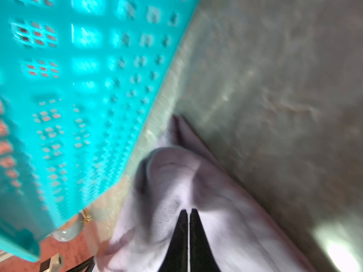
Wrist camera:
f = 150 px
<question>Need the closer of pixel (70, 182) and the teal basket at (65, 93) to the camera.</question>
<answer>The teal basket at (65, 93).</answer>
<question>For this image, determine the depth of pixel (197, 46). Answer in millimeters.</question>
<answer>93 millimeters.</answer>
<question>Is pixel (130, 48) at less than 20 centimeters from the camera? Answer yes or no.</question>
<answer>Yes.</answer>
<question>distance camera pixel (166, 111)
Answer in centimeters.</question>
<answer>12.8 centimeters.</answer>
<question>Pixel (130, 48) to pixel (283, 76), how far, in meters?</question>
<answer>0.074 meters.</answer>
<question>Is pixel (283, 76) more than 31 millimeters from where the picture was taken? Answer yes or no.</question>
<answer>Yes.</answer>
